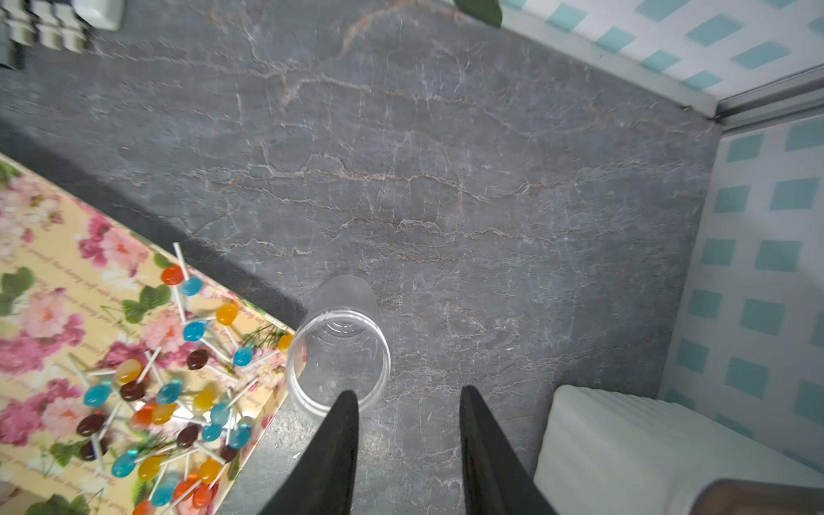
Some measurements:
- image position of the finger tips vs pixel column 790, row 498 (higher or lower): higher
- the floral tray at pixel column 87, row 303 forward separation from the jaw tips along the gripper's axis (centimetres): 12
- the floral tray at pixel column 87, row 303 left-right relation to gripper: left
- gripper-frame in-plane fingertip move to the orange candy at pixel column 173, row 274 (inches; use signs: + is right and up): (-7, -1)
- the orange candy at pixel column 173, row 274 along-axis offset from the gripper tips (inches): 5
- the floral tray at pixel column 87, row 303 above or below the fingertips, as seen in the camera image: above
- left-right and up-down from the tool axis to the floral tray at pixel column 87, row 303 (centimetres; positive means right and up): (-24, -4)
